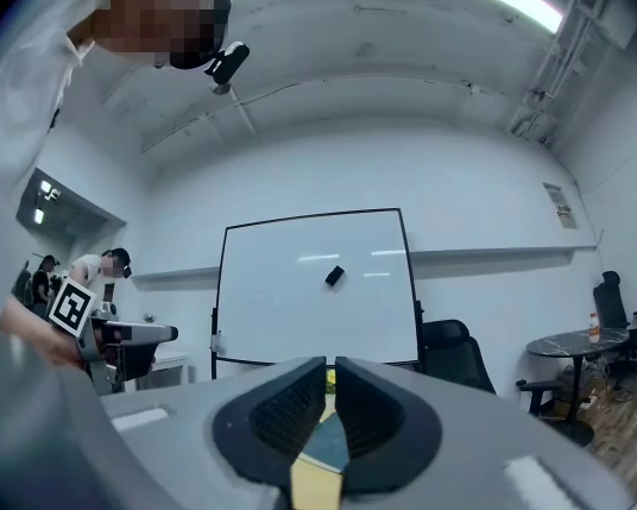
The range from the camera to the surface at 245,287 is 107 centimeters.
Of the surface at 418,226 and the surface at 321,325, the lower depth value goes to the surface at 321,325.
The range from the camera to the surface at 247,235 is 119 centimeters.
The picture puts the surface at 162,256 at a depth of 155 centimeters.
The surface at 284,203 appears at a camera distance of 144 centimeters.
